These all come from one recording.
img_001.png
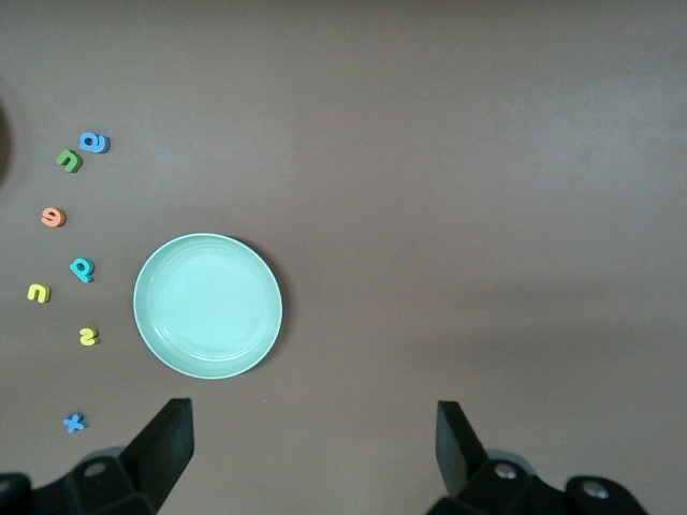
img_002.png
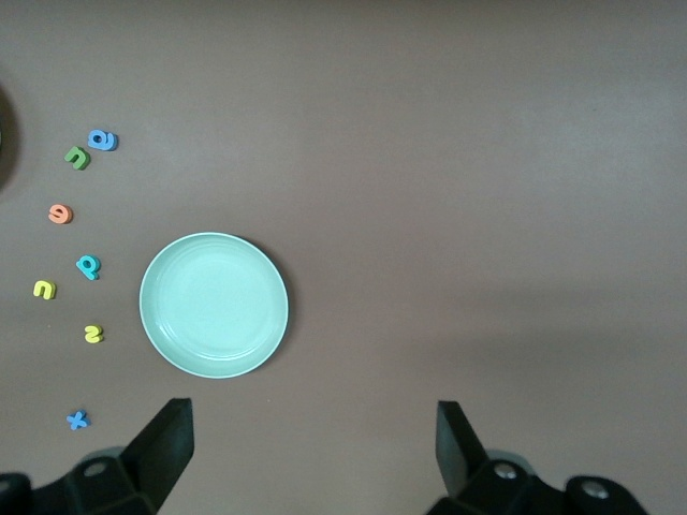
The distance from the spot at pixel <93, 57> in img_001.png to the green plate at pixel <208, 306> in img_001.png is 14.0 in.
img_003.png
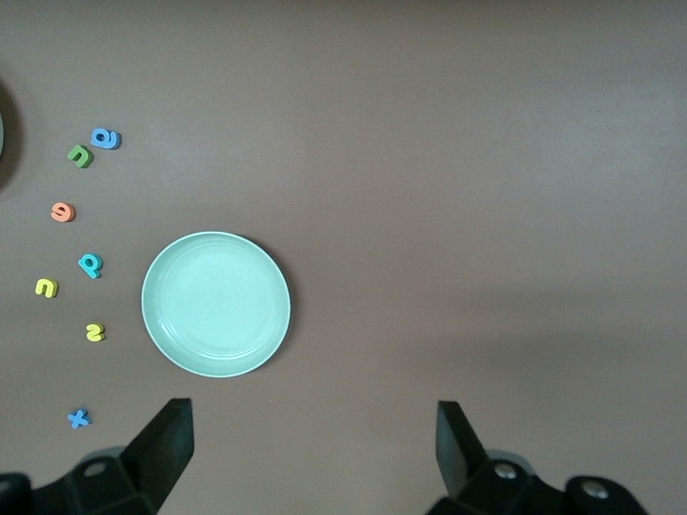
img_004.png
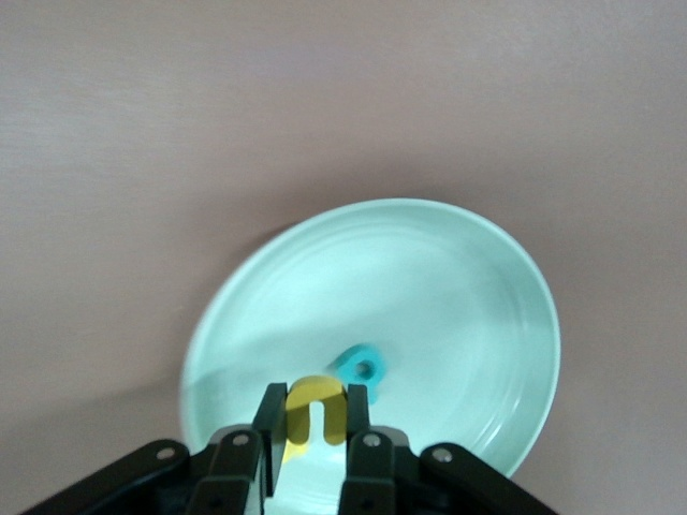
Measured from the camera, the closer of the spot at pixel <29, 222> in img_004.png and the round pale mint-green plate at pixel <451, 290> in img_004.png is the spot at pixel <29, 222> in img_004.png.
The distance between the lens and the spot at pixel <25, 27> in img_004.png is 6.7 in.
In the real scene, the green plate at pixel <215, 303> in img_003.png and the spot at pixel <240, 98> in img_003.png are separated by 10.8 in, point to point.
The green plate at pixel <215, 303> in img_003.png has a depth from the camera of 22.4 in.
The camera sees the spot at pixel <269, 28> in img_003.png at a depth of 20.7 in.
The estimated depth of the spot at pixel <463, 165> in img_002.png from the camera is 21.3 in.
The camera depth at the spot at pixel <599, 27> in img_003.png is 20.4 in.
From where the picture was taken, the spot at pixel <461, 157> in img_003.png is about 21.3 in away.
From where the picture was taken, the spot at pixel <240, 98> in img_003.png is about 21.1 in away.
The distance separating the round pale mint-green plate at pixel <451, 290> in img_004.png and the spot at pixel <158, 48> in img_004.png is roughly 7.3 in.
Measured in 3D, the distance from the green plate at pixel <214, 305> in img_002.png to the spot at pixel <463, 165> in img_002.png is 15.1 in.
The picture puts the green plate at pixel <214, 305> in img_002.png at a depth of 22.5 in.
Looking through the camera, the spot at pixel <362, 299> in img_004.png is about 8.7 in away.
